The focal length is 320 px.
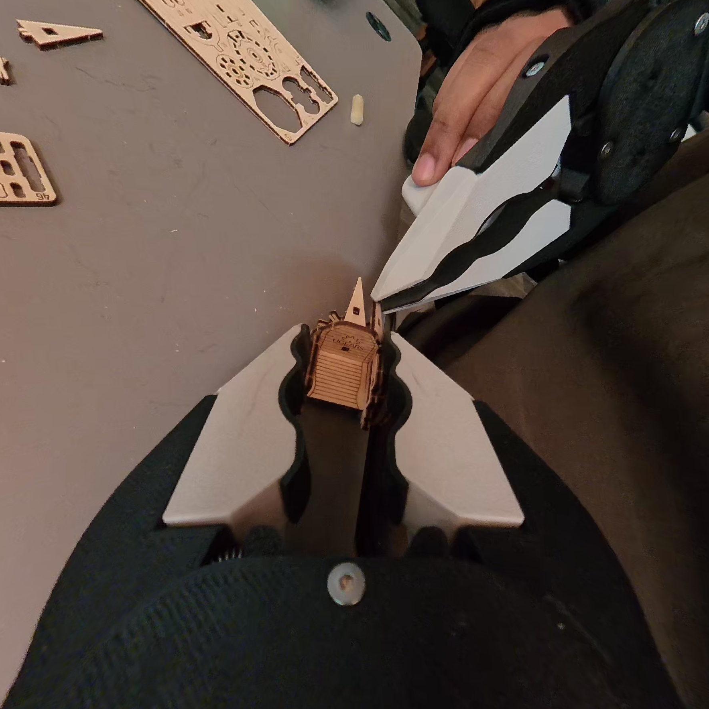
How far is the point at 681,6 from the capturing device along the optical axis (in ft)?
0.375

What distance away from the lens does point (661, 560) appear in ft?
0.445

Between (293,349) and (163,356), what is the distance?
5.3 cm

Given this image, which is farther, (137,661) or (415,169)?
(415,169)

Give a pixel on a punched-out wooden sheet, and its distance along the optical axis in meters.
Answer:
(234, 48), 0.207 meters

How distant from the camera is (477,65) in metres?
0.143

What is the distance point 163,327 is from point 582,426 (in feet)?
0.693

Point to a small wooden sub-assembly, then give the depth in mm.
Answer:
(342, 363), 143 mm

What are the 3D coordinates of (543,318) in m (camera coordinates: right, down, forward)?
(0.130, -0.024, 0.225)

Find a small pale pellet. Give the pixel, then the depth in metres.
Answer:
[357, 109], 0.264 metres

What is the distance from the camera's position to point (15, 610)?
0.083 meters

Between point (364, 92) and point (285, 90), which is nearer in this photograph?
point (285, 90)

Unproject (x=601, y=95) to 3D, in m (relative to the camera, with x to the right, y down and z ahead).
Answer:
(0.093, -0.098, 0.126)

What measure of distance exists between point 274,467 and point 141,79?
0.672ft

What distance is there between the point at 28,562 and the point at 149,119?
0.185 m

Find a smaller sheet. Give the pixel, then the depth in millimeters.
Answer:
[5,169], 115 millimeters

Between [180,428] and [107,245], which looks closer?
[180,428]

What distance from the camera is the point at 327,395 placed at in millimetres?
140

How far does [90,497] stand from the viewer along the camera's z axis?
99 millimetres

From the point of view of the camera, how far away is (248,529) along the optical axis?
0.206 ft

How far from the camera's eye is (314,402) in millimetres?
157

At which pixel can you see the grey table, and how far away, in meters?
(154, 270), 0.135 meters
